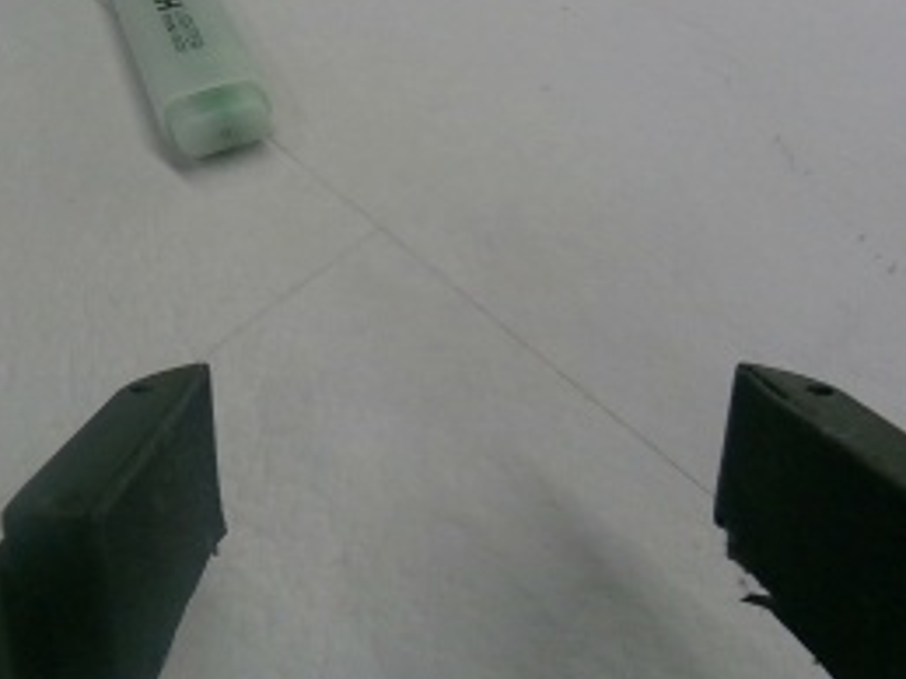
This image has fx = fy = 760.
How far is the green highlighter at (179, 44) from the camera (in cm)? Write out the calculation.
Actual size ≈ 2.4 cm
Endpoints: (133, 63), (230, 24)
Apparent size = sqrt((230 - 133)^2 + (63 - 24)^2) = 105 px
Depth = focal length * actual size / apparent size = 760 * 2.4 / 105 = 17.4 cm
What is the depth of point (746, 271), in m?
0.163
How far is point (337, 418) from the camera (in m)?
0.143
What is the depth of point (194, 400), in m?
0.089
